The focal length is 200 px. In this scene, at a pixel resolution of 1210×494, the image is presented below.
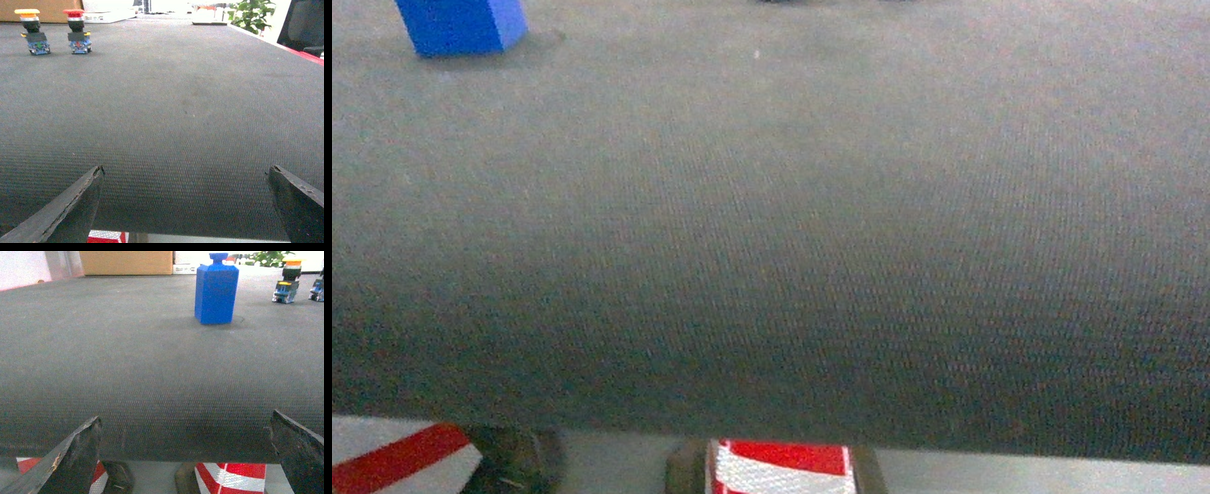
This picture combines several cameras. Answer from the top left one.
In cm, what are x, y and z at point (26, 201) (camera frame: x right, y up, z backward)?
(-9.9, -5.4, -14.4)

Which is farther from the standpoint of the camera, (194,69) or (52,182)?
(194,69)

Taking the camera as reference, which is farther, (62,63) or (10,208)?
(62,63)

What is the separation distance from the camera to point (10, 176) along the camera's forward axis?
0.150 metres

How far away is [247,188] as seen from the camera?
14.9 centimetres

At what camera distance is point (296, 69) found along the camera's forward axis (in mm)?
344

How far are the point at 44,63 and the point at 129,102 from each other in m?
0.222

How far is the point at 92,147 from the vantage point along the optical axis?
0.166 meters

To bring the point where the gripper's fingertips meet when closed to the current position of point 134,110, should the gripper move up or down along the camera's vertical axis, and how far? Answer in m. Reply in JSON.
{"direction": "up", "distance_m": 0.037}

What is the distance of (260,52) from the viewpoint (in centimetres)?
45.7

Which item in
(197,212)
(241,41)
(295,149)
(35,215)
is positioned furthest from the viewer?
(241,41)

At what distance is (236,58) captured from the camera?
407 millimetres

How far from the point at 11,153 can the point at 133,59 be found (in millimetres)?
272

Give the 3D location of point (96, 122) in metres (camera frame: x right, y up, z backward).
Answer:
(-0.065, 0.002, -0.188)

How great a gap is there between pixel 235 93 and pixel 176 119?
0.320 feet

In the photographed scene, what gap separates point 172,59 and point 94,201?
1.114 feet

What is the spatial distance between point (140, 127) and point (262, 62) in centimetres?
30.6

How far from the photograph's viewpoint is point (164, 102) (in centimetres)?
22.6

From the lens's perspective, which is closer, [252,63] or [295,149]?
[295,149]

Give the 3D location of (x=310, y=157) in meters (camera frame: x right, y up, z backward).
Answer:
(0.114, -0.026, -0.159)

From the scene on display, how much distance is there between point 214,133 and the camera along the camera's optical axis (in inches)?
6.99

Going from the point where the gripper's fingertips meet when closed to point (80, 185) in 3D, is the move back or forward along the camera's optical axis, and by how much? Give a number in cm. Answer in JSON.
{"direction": "back", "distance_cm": 1.9}

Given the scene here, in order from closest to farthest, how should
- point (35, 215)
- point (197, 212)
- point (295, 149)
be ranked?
point (35, 215), point (197, 212), point (295, 149)

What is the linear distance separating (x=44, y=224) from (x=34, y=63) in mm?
360

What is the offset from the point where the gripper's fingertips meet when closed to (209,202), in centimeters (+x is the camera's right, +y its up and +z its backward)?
(2.2, -3.2, -4.4)

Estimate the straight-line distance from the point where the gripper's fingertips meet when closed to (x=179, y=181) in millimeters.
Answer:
54

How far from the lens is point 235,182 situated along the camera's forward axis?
15.0cm
